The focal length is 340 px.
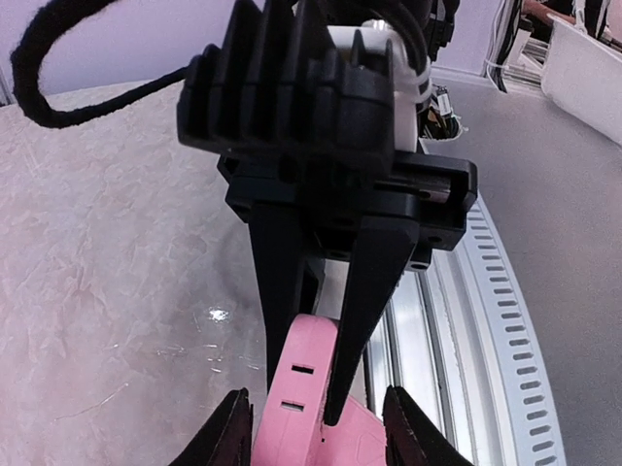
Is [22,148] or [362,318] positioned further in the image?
[22,148]

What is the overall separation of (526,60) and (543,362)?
0.815 m

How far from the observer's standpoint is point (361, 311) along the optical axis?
0.110 meters

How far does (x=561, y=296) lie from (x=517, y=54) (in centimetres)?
64.7

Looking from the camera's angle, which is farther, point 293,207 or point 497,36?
point 497,36

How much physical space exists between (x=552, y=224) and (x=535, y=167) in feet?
0.325

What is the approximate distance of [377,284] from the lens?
0.108 metres

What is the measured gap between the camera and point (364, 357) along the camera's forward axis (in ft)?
0.661

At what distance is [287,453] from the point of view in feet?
0.278

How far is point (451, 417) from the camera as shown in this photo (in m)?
0.173

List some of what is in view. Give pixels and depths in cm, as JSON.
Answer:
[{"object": "slotted metal rail", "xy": [466, 320], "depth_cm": 21.6}]

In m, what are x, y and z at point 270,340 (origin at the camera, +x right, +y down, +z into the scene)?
(-0.015, 0.038, 0.117)

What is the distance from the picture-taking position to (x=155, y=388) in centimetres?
17.8

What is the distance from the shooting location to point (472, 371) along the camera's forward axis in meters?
0.191

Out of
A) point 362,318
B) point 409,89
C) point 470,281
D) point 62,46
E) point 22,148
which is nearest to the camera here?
point 409,89

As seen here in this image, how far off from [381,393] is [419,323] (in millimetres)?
56

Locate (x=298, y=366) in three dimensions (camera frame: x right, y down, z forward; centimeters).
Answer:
(-0.4, 4.2, 10.4)

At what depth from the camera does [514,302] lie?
0.226 metres
